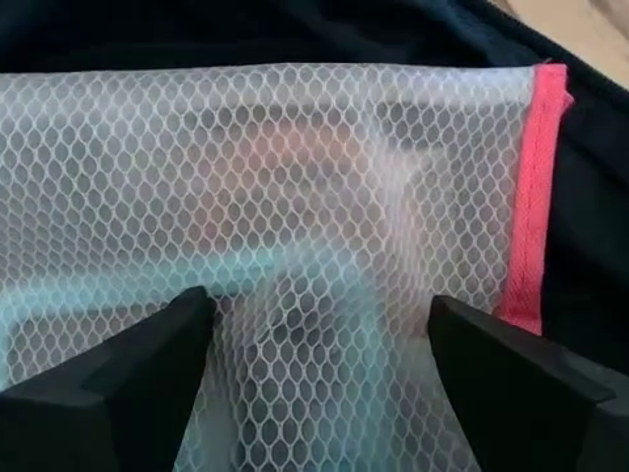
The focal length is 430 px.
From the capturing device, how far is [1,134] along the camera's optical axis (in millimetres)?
106

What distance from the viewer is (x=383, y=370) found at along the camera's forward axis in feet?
0.364

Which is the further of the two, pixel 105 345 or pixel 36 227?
pixel 36 227

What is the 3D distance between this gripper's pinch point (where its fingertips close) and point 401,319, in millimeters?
21

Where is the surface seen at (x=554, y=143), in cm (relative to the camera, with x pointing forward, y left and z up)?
(12.2, -6.6, 2.6)

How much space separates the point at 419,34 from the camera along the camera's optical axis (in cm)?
13.8

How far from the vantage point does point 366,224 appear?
0.112m

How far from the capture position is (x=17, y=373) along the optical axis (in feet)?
0.350

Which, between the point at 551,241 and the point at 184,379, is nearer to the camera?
the point at 184,379

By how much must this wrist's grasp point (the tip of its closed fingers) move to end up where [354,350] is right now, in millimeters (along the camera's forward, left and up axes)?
(-1, -8, -9)

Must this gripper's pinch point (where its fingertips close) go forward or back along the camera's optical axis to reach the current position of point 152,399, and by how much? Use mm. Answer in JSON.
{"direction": "back", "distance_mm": 44}

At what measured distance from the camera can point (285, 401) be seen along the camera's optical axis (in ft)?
0.340

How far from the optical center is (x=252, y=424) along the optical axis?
0.101 m

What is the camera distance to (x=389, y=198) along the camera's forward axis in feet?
0.377

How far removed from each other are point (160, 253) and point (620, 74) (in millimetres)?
161

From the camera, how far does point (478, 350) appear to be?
8.6 cm

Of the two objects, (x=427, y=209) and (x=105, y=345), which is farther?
(x=427, y=209)

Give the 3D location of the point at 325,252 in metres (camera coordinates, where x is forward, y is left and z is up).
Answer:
(0.110, -0.003, -0.004)

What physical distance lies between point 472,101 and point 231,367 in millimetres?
96

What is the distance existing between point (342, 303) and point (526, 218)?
0.183 feet

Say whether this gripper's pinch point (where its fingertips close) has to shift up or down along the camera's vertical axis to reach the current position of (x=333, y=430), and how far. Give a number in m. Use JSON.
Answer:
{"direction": "down", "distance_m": 0.029}

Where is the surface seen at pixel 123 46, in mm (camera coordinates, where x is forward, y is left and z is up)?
(136, 63, 63)

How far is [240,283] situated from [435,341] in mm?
50

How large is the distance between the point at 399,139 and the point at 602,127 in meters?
0.064

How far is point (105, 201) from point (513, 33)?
0.132 metres
